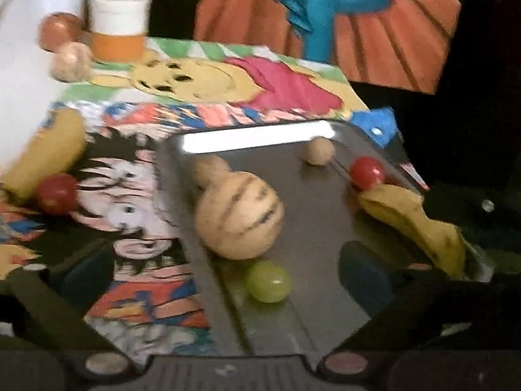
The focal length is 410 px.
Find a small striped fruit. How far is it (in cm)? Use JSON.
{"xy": [239, 213], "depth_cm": 23.4}
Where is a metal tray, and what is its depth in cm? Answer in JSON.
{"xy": [319, 314], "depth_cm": 22.3}
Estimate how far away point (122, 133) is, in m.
0.39
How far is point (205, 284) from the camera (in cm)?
22.3
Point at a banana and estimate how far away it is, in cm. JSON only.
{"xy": [394, 205], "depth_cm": 28.2}
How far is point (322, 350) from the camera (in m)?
0.20
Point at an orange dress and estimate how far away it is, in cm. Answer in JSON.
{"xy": [398, 47], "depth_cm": 87.5}
